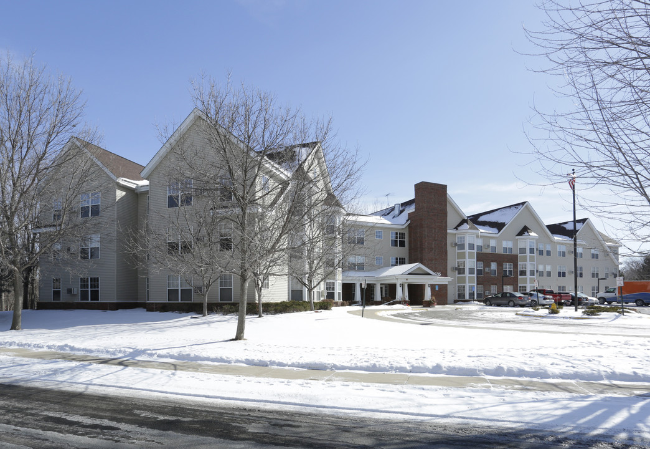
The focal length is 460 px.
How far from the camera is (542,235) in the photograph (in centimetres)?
6056

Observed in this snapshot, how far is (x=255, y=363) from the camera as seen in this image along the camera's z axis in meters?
11.4

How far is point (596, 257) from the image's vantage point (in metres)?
65.7

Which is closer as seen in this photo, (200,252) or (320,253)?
(200,252)

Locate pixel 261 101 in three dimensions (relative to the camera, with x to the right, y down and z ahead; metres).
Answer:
(-2.06, -4.00, 14.99)

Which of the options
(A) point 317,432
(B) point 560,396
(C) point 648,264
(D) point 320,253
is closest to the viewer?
(A) point 317,432

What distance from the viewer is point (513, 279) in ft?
188

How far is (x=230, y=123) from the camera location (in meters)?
14.9

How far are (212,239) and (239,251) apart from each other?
3.85 meters

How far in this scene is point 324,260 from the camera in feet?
85.9

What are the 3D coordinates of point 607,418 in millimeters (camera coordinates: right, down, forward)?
(4276, 2928, 6973)

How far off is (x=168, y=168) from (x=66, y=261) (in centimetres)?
1127

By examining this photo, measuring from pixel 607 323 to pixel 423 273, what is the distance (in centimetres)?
2131

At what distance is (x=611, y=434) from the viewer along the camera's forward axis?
626 centimetres

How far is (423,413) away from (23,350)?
13213mm

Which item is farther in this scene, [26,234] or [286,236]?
[26,234]

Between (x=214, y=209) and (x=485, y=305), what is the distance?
3832 centimetres

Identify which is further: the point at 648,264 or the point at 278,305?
the point at 278,305

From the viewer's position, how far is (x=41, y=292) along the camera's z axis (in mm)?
31656

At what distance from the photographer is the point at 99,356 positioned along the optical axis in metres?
13.0

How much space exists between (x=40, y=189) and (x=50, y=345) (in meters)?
8.70

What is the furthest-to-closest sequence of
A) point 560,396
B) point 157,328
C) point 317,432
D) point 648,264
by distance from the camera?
point 157,328 → point 648,264 → point 560,396 → point 317,432

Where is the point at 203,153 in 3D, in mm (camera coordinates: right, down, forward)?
(-4391, -2549, 16609)
